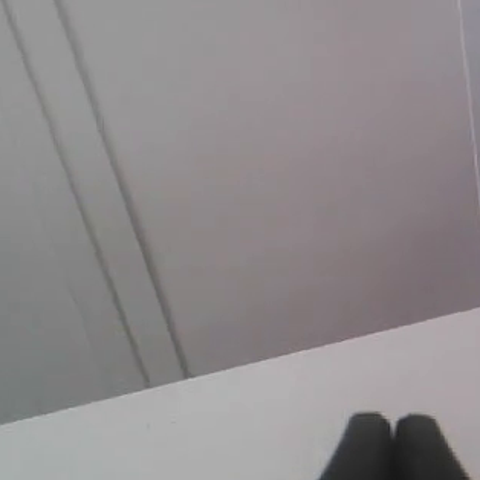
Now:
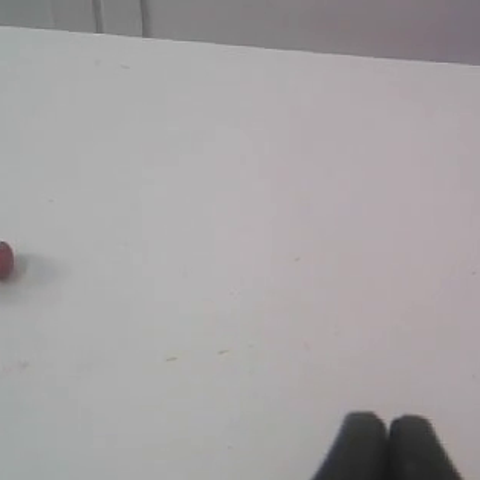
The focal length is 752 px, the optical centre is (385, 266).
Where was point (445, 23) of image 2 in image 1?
[421, 254]
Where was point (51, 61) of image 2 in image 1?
[112, 429]
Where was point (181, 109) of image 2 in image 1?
[228, 448]
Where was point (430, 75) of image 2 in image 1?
[422, 338]
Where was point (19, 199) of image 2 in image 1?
out of view
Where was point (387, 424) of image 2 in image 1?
on the gripper
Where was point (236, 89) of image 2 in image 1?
[267, 409]
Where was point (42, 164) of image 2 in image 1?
out of view
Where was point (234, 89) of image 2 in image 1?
[266, 410]
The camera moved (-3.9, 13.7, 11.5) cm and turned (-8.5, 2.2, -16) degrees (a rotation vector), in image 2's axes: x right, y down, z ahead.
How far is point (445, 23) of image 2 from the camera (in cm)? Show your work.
In image 1: (421, 254)
Lens distortion: small
Without the rotation = (421, 254) rotated by (8.5, -2.2, 16) degrees = (410, 149)
Parallax in y = 149 - 23 = 126 px
Pixels from centre = 149 - 266 = -117 px
Depth = (focal length * move down - pixels from centre * move ahead) / parallax = (752 * 13.7 - (-117) * 11.5) / 126 = (10302.4 - (-1345.5)) / 126 = 11647.9 / 126 = 92.4 cm
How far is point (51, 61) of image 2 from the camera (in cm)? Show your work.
In image 1: (112, 429)
Lens distortion: small
Without the rotation = (112, 429) rotated by (8.5, -2.2, 16) degrees = (64, 233)
Parallax in y = 233 - 61 = 172 px
Pixels from centre = 233 - 266 = -33 px
Depth = (focal length * move down - pixels from centre * move ahead) / parallax = (752 * 13.7 - (-33) * 11.5) / 172 = (10302.4 - (-379.5)) / 172 = 10681.9 / 172 = 62.1 cm
